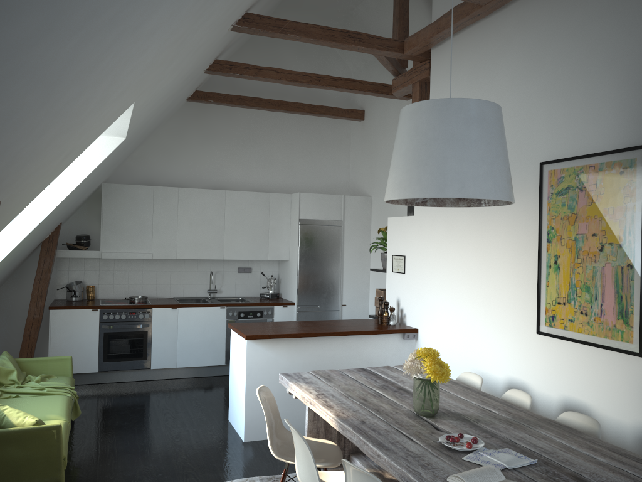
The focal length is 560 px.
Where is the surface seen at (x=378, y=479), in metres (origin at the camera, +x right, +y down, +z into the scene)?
(0.23, 0.95, 2.21)

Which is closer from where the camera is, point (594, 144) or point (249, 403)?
point (594, 144)

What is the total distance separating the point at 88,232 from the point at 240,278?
2.07 m

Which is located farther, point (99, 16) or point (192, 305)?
point (192, 305)

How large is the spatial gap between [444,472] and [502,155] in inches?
61.1

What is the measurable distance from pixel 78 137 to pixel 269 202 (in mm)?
4597

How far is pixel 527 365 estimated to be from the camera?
3.94m

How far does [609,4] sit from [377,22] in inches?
162

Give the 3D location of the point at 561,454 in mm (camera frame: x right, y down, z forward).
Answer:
(1097, 971, 2537)

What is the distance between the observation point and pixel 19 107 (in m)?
1.67

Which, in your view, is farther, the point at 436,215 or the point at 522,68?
the point at 436,215

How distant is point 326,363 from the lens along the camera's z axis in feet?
16.4

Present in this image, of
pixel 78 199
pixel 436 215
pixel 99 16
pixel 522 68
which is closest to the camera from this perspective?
pixel 99 16

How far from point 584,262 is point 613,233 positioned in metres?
0.27

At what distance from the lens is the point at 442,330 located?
4923 millimetres

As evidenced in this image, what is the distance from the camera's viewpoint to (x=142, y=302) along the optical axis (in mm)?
6862

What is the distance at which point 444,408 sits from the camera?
3.18m

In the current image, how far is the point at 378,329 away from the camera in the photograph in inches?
205

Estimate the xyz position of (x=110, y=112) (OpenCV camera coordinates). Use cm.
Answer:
(-117, -72, 310)

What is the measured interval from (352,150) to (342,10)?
1.98 meters

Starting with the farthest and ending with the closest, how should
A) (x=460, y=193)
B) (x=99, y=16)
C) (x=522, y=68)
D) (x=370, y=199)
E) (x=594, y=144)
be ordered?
(x=370, y=199) > (x=522, y=68) > (x=594, y=144) > (x=460, y=193) > (x=99, y=16)

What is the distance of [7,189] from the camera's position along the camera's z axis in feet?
8.19

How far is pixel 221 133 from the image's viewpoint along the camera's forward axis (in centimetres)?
768
